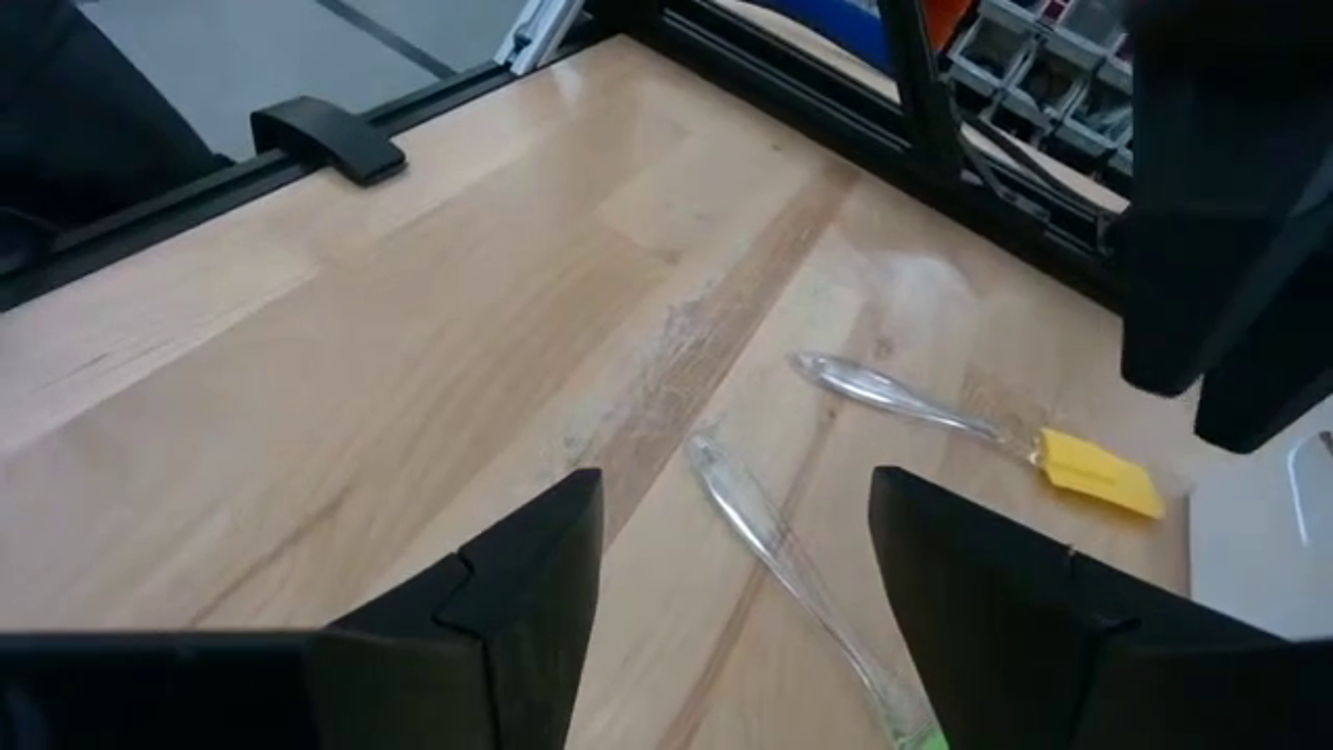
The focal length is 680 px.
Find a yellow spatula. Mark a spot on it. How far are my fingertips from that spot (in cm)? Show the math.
Where the fingertips would meet: pixel (734, 493), depth ≈ 10.9 cm
Yellow spatula: pixel (1086, 469), depth ≈ 29.1 cm
Ahead = object depth - fingertip depth = 29.1 - 10.9 = 18.2 cm
Right of the fingertips ≈ 17.0 cm
Down from the fingertips ≈ 2.1 cm
Distance = √(ahead² + right² + down²) = √(18.2² + 17.0² + 2.1²) = 25.0 cm
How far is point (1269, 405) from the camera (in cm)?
14.8
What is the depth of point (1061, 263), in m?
0.403
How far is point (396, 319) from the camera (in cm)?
23.8
